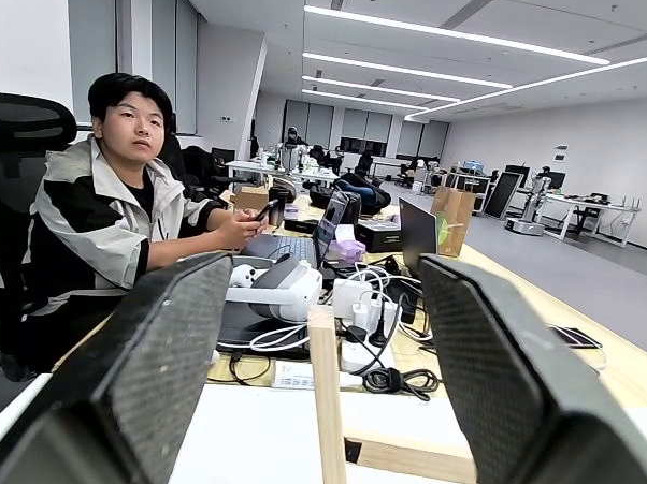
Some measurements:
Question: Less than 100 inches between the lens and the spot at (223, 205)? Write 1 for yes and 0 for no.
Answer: 1

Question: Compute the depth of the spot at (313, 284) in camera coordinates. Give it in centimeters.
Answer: That's 62.2 centimeters.

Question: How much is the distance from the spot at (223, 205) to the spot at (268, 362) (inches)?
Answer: Roughly 30.6 inches in a straight line.

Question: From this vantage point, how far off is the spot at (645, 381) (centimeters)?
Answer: Estimated at 62.6 centimeters.

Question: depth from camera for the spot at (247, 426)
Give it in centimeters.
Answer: The camera is 40.8 centimeters from the spot at (247, 426).

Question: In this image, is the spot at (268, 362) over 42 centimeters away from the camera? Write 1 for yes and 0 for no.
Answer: 1

